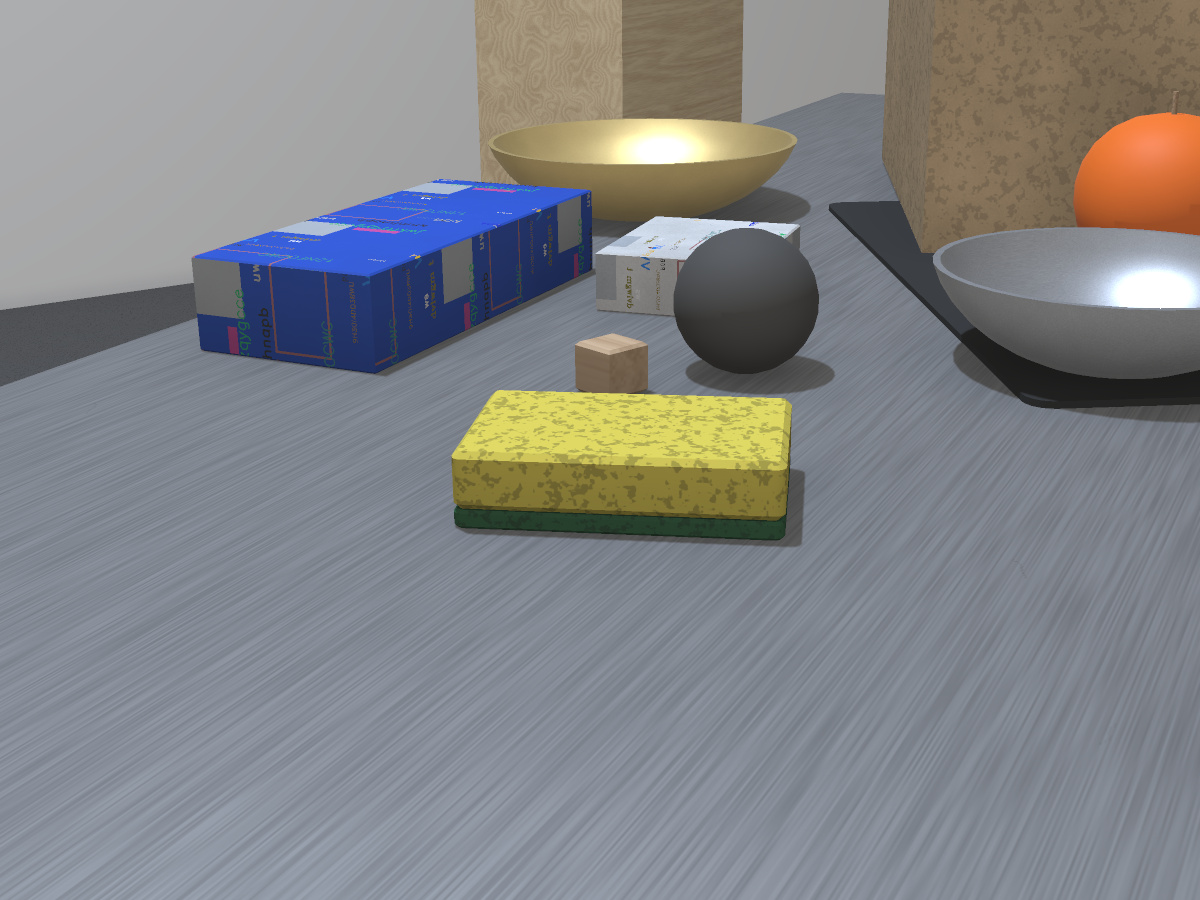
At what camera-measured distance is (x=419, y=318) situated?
2.162 feet

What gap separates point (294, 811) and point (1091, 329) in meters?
0.356

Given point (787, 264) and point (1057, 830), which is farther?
point (787, 264)

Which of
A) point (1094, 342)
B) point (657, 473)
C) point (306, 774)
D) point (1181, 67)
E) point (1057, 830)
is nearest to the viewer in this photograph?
point (1057, 830)

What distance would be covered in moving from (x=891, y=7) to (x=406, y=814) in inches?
32.66

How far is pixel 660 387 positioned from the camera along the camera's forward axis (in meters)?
0.614

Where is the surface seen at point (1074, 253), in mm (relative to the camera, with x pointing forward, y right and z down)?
(687, 205, -85)

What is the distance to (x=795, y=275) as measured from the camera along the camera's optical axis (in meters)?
0.602

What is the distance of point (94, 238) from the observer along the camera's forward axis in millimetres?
3851

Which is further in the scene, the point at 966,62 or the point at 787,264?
the point at 966,62

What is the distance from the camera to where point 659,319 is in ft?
2.329

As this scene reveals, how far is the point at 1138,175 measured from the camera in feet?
2.348

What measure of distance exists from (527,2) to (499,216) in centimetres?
169.1

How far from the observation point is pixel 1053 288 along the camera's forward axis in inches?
26.82

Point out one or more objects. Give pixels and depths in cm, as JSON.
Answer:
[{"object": "bowl", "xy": [1082, 279], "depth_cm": 68.4}]

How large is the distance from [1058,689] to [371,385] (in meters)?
0.323

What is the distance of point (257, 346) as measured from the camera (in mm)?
657

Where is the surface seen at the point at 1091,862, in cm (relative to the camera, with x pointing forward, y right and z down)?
(31.4, 9.7, 8.1)
